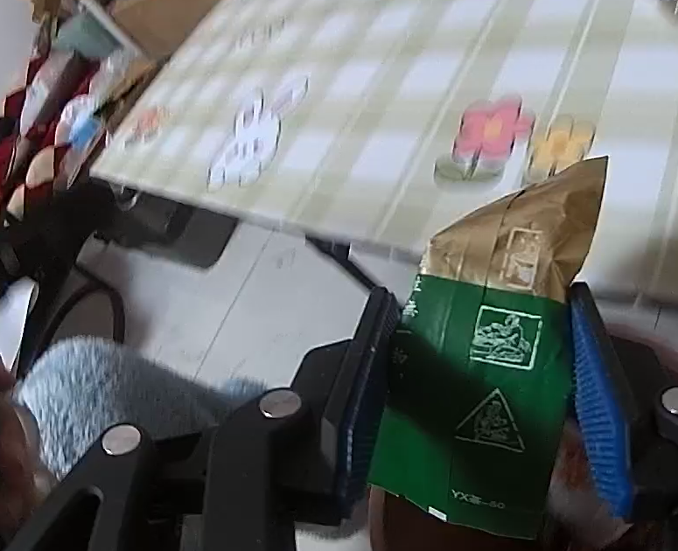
I want to know how far the spot at column 176, row 268 is from the camera. Report lengths in mm.
=> 1348 mm
Based on this photo, what's the distance between the spot at column 189, row 271 and the spot at column 478, row 175? Report lengths in mm.
=> 1149 mm
what is distance of the spot at column 661, row 414 to the camera
Report lengths in mm.
=> 71 mm
distance from the spot at column 298, row 496 to the spot at column 28, row 48? Report lengths in mm.
=> 2532 mm
What is the distance between the camera and the spot at column 28, row 48? Report lengths in mm.
=> 1953 mm
Distance of the spot at column 180, row 240 from the lens? Report lengths in mm.
=> 1169 mm
whats closer to the camera the spot at column 478, row 175 or the spot at column 298, row 496
=> the spot at column 298, row 496
